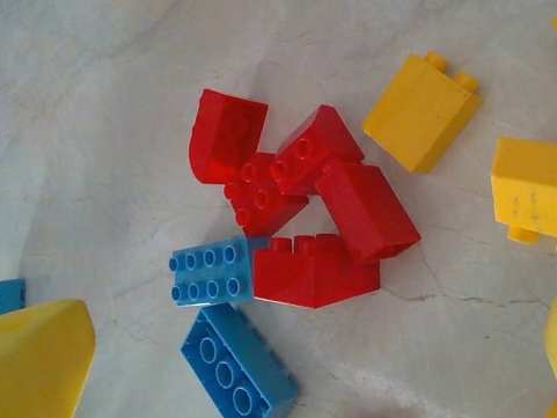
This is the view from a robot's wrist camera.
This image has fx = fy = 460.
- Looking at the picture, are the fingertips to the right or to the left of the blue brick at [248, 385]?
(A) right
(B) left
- (A) right
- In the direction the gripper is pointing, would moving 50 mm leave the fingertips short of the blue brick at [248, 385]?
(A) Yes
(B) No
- (A) Yes
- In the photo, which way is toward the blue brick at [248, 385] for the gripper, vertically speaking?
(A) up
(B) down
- (B) down
